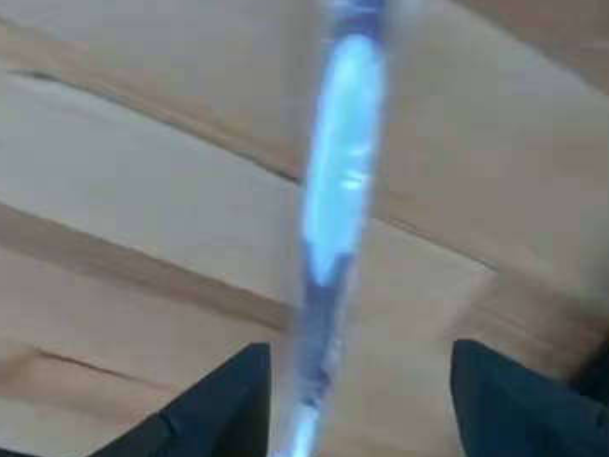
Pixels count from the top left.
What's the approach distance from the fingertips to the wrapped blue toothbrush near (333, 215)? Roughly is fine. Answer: roughly 3 centimetres
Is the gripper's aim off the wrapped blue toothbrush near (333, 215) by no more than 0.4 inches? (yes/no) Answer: no
